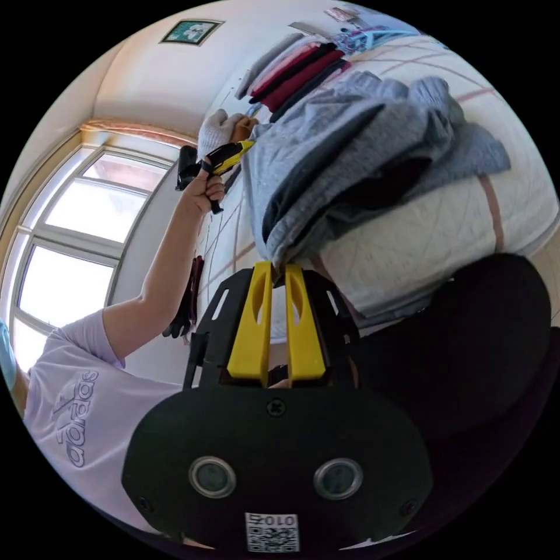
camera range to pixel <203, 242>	73.4 cm
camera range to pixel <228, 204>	50.2 cm
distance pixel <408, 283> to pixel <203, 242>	81.7 cm
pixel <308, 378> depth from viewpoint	6.1 cm
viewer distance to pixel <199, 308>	51.3 cm
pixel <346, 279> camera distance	12.8 cm
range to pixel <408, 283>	9.6 cm
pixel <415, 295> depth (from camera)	9.9 cm
